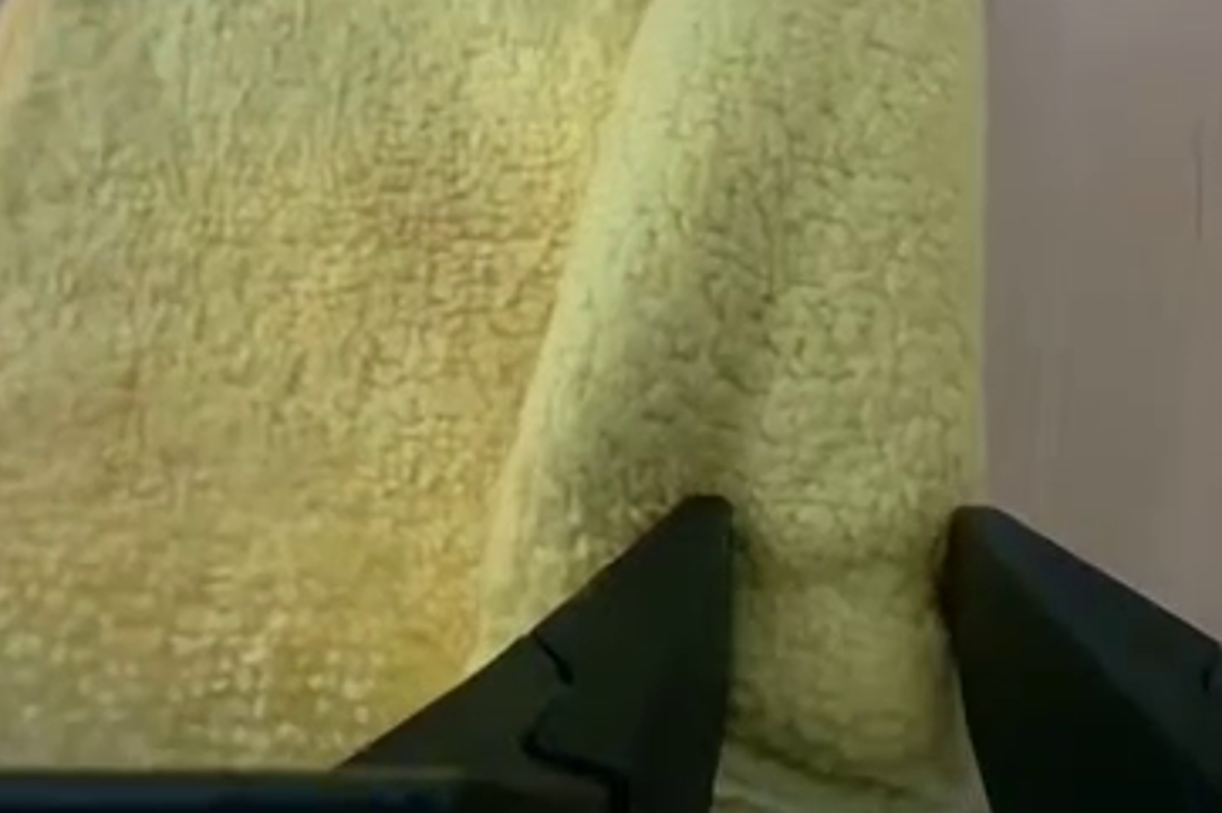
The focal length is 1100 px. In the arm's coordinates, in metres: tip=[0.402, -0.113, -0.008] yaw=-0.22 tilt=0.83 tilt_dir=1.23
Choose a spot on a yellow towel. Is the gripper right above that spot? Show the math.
Yellow towel: at (430, 247)
Where the gripper would land: (859, 561)
Error right in the image ≈ -0.047 m
Error up in the image ≈ 0.037 m
Image right, in the arm's axes = (cos(yaw), sin(yaw)) = (cos(-0.22), sin(-0.22)) = (0.976, -0.218)
Image up, in the arm's axes = (-sin(yaw), cos(yaw)) = (0.218, 0.976)
Move = error right × image right + error up × image up = -0.047 × (0.976, -0.218) + 0.037 × (0.218, 0.976) = (-0.038, 0.046) m
Target = tip + move = (0.402, -0.113) + (-0.038, 0.046) = (0.364, -0.067) m
Length of the move = √((-0.038)² + 0.046²) = 0.060 m
Lined up (within 0.02 m)? 0.060 ≥ 0.02, so no
